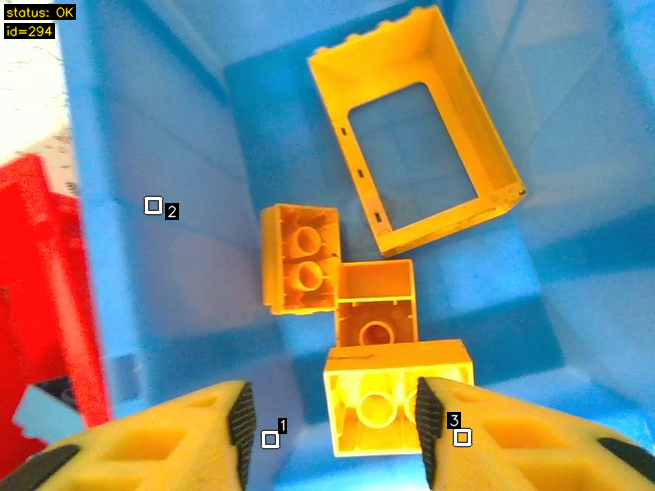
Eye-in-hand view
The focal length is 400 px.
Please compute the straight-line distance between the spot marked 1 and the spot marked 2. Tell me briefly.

~9.8cm

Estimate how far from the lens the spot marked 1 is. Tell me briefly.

That's 15.4cm.

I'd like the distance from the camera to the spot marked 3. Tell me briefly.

6.5cm or so.

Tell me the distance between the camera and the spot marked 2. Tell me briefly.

I'd say 12.4cm.

